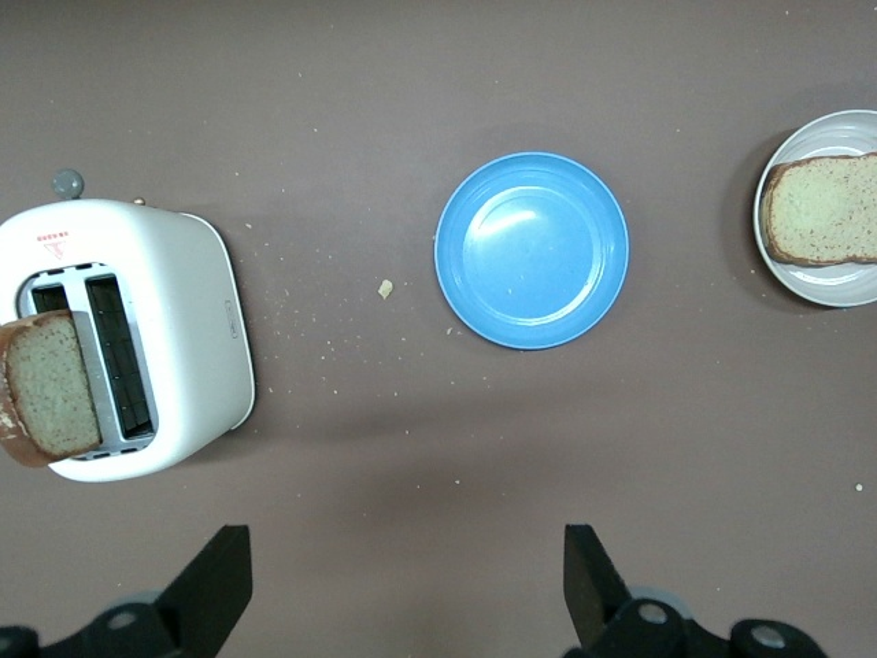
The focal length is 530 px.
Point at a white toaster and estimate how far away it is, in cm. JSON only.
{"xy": [187, 331], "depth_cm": 43.1}
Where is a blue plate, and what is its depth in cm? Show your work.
Location: (532, 248)
Edge pixels: (461, 320), (601, 181)
Apparent size = sqrt((601 - 461)^2 + (320 - 181)^2) = 197 px
Actual size: about 19.9 cm
Distance from the camera = focal length * actual size / apparent size = 530 * 19.9 / 197 = 53.5 cm
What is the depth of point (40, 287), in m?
0.41
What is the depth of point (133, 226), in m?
0.41
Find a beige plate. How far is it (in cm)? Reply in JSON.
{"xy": [822, 285], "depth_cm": 56.5}
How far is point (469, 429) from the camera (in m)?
0.58
